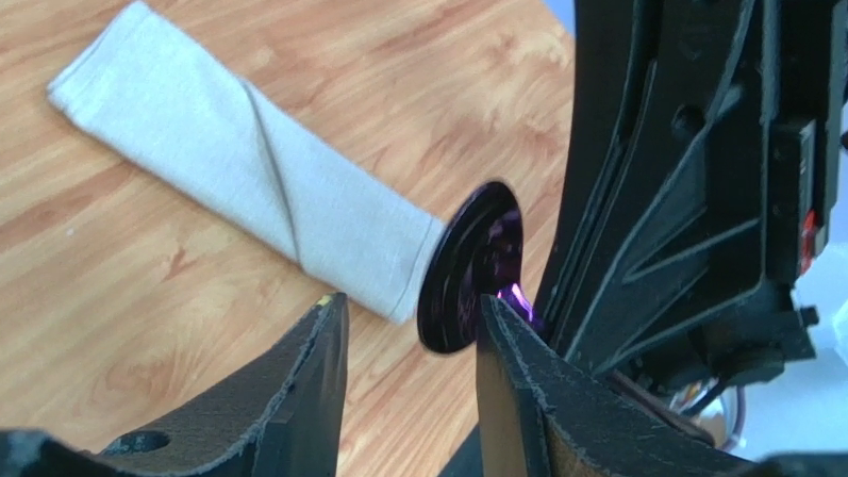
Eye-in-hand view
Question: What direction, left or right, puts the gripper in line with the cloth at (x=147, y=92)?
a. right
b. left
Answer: b

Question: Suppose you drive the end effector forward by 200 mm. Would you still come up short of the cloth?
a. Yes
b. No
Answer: a

